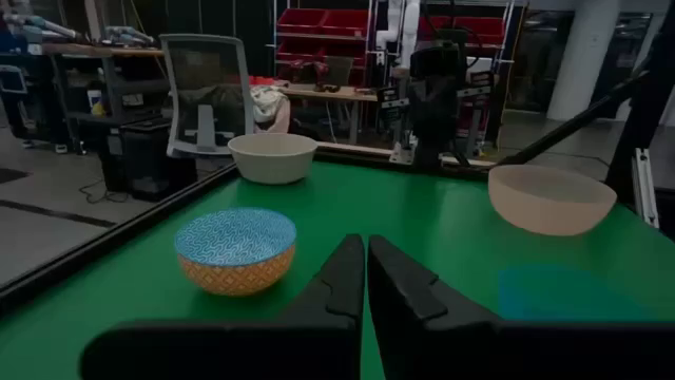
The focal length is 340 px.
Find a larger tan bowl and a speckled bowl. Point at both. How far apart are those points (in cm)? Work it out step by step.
Larger tan bowl: pixel (554, 202), depth ≈ 48.0 cm
Speckled bowl: pixel (235, 244), depth ≈ 36.7 cm
Difference across the image ≈ 41.8 cm
Depth difference = 48.0 - 36.7 = 11.3 cm
Straight-line distance = √(difference across the image² + depth difference²) = √(41.8² + 11.3²) = 43.3 cm
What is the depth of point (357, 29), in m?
3.590
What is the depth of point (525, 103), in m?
4.881
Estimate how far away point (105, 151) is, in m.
2.781
